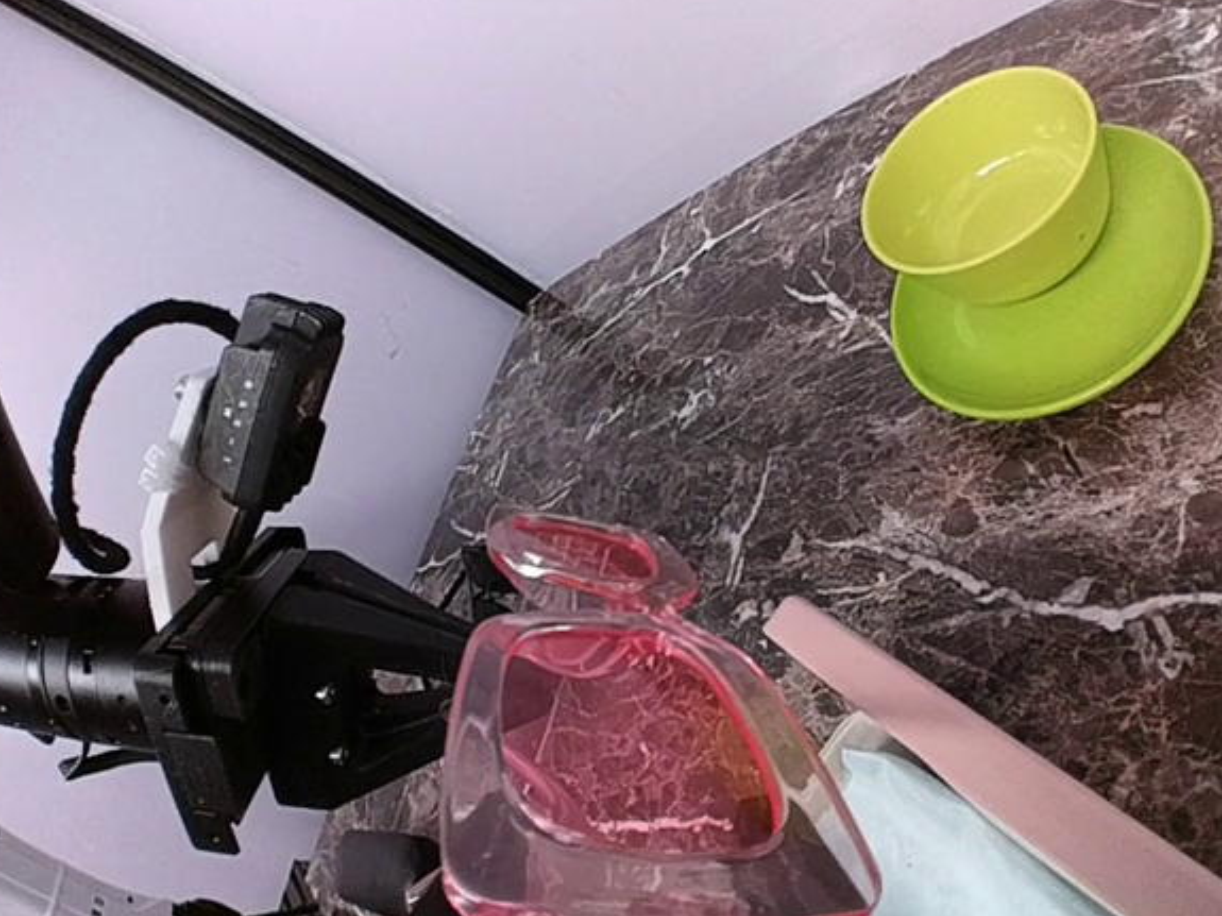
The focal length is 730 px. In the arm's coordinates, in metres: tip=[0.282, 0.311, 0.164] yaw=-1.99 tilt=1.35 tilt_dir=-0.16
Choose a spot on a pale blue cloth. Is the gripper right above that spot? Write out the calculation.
Pale blue cloth: pixel (968, 906)
Spot straight below the gripper: (631, 832)
Error right in the picture ≈ -0.019 m (as if seen from straight overhead; perspective puts the point's pixel right of the landing spot)
Error up in the picture ≈ 0.000 m
Picture right, in the arm's axes = (cos(yaw), sin(yaw)) = (cos(-1.99), sin(-1.99)) = (-0.407, -0.913)
Picture up, in the arm's axes = (-sin(yaw), cos(yaw)) = (0.913, -0.407)
Move = error right × picture right + error up × picture up = -0.019 × (-0.407, -0.913) + 0.000 × (0.913, -0.407) = (0.008, 0.017) m
Target = tip + move = (0.282, 0.311) + (0.008, 0.017) = (0.290, 0.328) m
Distance to move = √(0.008² + 0.017²) = 0.019 m
Lined up (within 0.02 m)? 0.019 < 0.02, so yes
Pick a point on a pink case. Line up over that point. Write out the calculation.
Pink case: pixel (1080, 834)
Spot straight below the gripper: (631, 832)
Error right in the picture ≈ 0.041 m
Error up in the picture ≈ -0.004 m
Picture right, in the arm's axes = (cos(yaw), sin(yaw)) = (cos(-1.99), sin(-1.99)) = (-0.407, -0.913)
Picture up, in the arm's axes = (-sin(yaw), cos(yaw)) = (0.913, -0.407)
Move = error right × picture right + error up × picture up = 0.041 × (-0.407, -0.913) + (-0.004) × (0.913, -0.407) = (-0.020, -0.036) m
Target = tip + move = (0.282, 0.311) + (-0.020, -0.036) = (0.262, 0.275) m
Distance to move = √((-0.020)² + (-0.036)²) = 0.041 m
Lined up to begin with (within 0.02 m)? 0.041 ≥ 0.02, so no
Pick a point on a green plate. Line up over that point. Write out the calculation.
Green plate: pixel (1038, 355)
Spot straight below the gripper: (631, 832)
Error right in the picture ≈ 0.071 m
Error up in the picture ≈ 0.177 m
Picture right, in the arm's axes = (cos(yaw), sin(yaw)) = (cos(-1.99), sin(-1.99)) = (-0.407, -0.913)
Picture up, in the arm's axes = (-sin(yaw), cos(yaw)) = (0.913, -0.407)
Move = error right × picture right + error up × picture up = 0.071 × (-0.407, -0.913) + 0.177 × (0.913, -0.407) = (0.133, -0.137) m
Target = tip + move = (0.282, 0.311) + (0.133, -0.137) = (0.415, 0.174) m
Distance to move = √(0.133² + (-0.137)²) = 0.191 m
Lined up to begin with (within 0.02 m)? 0.191 ≥ 0.02, so no
